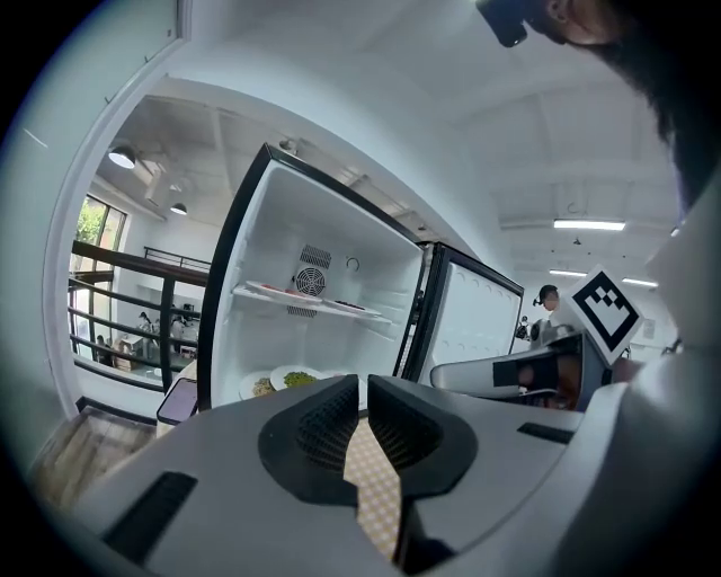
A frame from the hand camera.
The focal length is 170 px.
**Question:** I'd like the distance from the camera to the spot at (311, 141).
**Answer:** 1051 mm from the camera.

**Question:** In terms of distance to the camera, which is greater: the spot at (447, 286) or the spot at (362, 251)?
**Answer:** The spot at (362, 251), it's more distant.

**Question:** Report the depth difference of the spot at (355, 161) with respect to the spot at (283, 248).
**Answer:** The gap is 828 mm.

**Question:** Tell me by how much the spot at (210, 214) is farther from the camera than the spot at (325, 229).
**Answer:** About 2575 mm.

**Question:** I want to know how far the spot at (210, 214) is from the spot at (325, 229).
**Answer:** Just about 4577 mm.

**Question:** Measure the straight-line distance from the spot at (447, 286) to the spot at (355, 161).
**Answer:** Approximately 1398 mm.

**Question:** What's the 3D distance the spot at (283, 248) to the spot at (311, 141)?
**Answer:** They're about 1249 mm apart.

